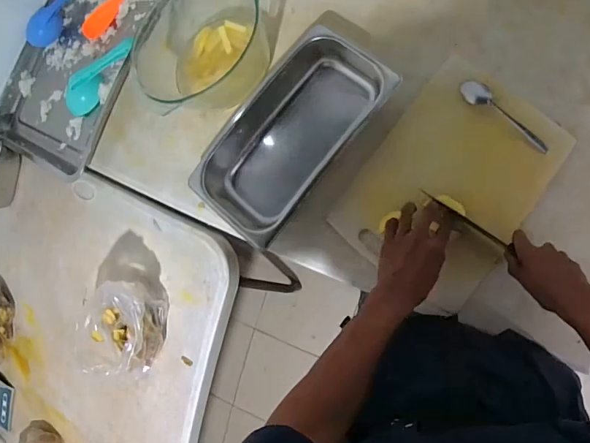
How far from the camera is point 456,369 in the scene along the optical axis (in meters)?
0.45

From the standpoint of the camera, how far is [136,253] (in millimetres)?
804

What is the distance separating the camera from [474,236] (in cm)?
59.9

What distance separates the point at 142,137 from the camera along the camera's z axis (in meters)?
0.82

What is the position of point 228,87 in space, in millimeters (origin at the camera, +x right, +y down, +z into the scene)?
(-127, -233, 774)

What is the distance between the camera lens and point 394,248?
583mm

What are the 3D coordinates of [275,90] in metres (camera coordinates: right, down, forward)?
(-0.039, -0.211, 0.714)

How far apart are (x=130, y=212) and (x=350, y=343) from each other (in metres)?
0.53

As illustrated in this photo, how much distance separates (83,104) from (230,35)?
0.35 meters

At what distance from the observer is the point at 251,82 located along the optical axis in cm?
76.8

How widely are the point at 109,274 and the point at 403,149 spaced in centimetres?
59.4

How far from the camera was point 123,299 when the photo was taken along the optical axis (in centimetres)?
68.9

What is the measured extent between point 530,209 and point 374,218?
23.9 cm

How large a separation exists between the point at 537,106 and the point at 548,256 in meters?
0.25

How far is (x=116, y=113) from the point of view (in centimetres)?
83.2

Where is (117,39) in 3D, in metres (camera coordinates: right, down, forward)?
(-0.411, -0.387, 0.880)

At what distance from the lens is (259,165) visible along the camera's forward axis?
0.78m

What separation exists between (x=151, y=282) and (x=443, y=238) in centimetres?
50.5
